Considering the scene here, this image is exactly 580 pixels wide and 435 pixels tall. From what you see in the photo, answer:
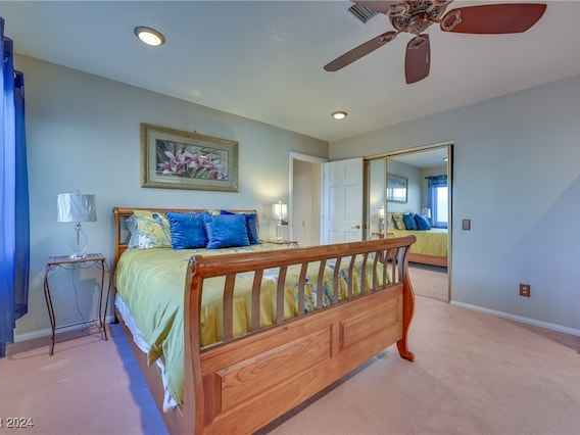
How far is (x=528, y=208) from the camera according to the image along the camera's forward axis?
2649 mm

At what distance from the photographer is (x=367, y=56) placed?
7.18 feet

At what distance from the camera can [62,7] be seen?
72.2 inches

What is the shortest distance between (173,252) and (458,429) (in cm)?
231

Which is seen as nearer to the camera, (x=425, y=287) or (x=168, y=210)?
(x=168, y=210)

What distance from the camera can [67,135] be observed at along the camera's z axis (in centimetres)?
258

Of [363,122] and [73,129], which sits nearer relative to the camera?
[73,129]

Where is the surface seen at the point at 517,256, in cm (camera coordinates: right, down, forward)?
(248, 43, 272)

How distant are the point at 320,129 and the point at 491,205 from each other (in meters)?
2.58

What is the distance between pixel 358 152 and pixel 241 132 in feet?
6.46

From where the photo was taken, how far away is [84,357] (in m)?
2.12

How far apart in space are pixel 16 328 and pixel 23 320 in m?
0.07

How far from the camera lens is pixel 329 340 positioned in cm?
150

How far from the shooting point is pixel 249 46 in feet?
6.97

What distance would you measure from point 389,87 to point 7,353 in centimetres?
413

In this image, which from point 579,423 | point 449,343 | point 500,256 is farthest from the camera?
point 500,256

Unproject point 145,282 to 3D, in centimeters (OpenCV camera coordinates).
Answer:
(-89, 40, 168)

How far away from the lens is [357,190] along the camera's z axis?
13.9 ft

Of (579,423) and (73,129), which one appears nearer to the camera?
(579,423)

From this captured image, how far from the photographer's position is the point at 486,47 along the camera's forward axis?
2019mm

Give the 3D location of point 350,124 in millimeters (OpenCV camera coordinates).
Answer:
(926, -1409, 3896)

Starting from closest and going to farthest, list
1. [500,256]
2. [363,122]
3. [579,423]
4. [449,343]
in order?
[579,423]
[449,343]
[500,256]
[363,122]

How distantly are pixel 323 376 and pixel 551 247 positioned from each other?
8.97 feet
